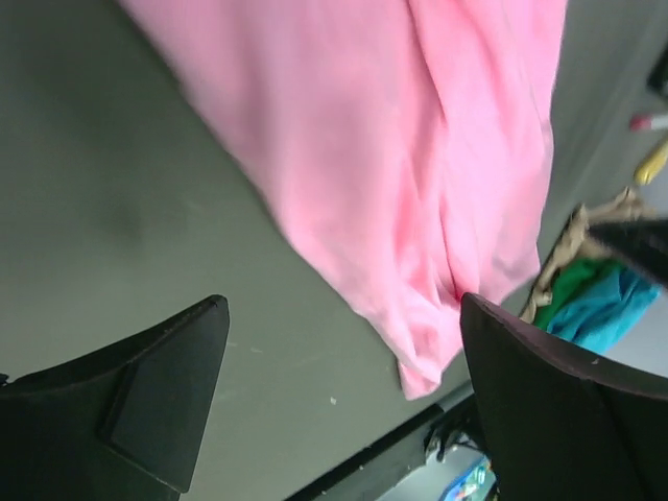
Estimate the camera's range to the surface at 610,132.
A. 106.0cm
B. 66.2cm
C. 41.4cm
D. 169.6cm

C.

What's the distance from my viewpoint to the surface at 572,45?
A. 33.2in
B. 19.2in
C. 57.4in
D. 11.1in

D.

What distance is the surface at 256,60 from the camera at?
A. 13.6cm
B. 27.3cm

A.

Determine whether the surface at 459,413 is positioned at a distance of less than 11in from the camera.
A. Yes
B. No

B.

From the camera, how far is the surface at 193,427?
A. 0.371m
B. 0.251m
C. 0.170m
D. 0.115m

D.

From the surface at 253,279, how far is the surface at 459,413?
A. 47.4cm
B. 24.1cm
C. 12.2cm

A.

